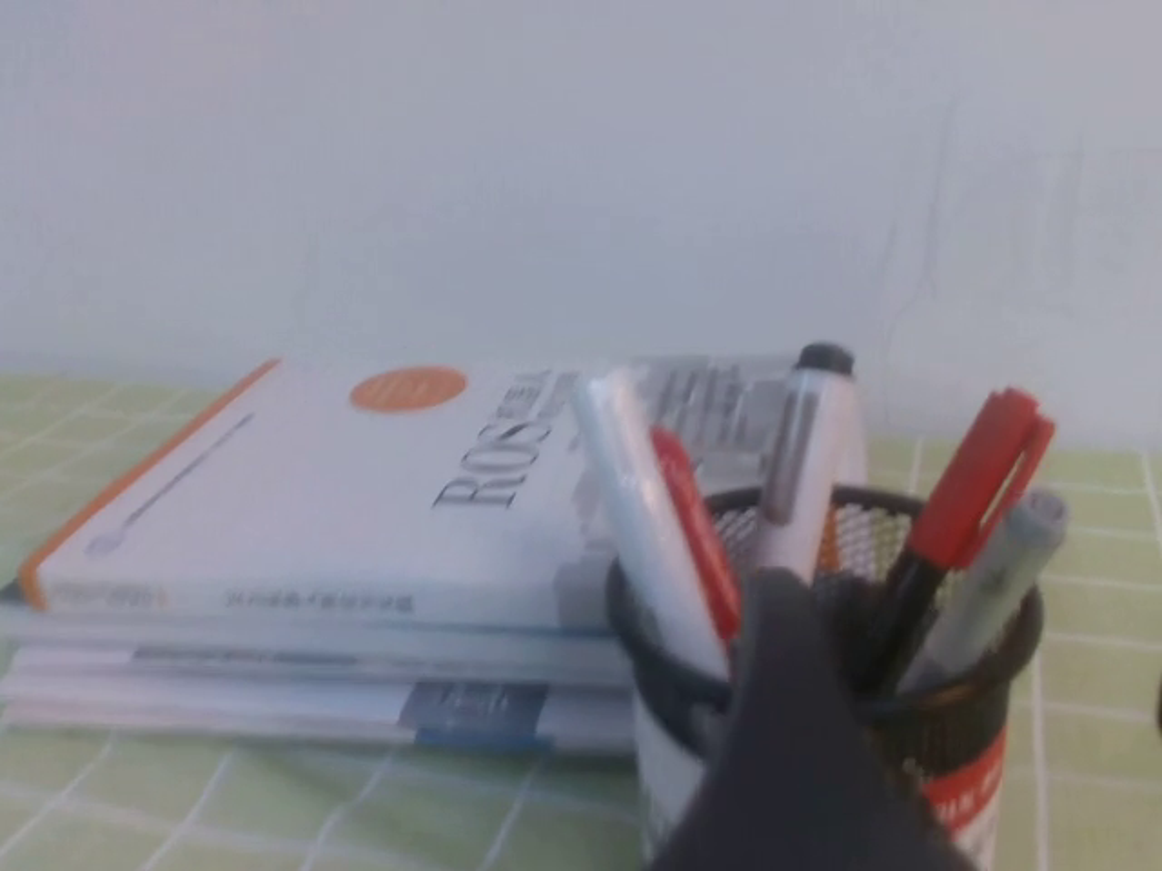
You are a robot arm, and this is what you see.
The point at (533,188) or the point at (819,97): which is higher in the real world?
point at (819,97)
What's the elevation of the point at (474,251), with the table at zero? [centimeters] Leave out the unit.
9.1
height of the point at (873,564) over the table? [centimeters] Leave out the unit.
9.1
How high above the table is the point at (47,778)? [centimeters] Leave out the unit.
0.0
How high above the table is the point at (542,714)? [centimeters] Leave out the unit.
2.2
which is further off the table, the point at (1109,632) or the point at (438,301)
point at (438,301)
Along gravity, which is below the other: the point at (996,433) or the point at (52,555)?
point at (52,555)
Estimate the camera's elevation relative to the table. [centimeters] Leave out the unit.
23.9
